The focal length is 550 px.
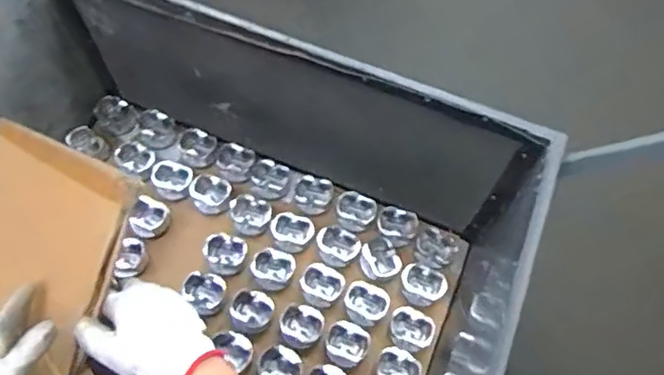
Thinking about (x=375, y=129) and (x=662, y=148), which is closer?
(x=662, y=148)

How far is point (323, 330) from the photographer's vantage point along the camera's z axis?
1227 millimetres

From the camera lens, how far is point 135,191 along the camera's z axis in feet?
1.671

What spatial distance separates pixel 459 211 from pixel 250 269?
519 millimetres

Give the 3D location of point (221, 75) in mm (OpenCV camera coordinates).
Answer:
(-255, -257, 1250)

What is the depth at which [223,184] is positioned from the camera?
4.535ft

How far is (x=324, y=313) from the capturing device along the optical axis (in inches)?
48.82

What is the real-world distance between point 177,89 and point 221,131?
0.151 m

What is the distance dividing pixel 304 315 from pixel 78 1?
84.4cm

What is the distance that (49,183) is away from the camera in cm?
74.5

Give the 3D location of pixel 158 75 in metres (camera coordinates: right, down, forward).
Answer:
(-0.430, -0.277, 1.346)

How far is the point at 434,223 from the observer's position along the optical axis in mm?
1355

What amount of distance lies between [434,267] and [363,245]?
0.175 m

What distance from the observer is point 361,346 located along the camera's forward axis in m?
1.221

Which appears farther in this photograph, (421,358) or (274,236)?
(274,236)

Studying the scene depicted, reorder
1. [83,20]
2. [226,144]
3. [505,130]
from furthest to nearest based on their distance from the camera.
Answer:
[226,144] > [83,20] > [505,130]

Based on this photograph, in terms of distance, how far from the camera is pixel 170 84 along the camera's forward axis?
136.2cm

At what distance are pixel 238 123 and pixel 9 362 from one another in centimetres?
98.0

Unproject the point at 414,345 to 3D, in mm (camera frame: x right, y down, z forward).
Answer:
(183, 349, 1219)

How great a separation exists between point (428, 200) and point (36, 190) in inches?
34.32

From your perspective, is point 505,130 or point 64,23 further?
point 64,23

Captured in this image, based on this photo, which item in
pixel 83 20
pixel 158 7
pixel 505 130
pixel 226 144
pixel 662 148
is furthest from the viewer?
pixel 226 144

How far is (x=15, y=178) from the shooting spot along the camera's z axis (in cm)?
73.2
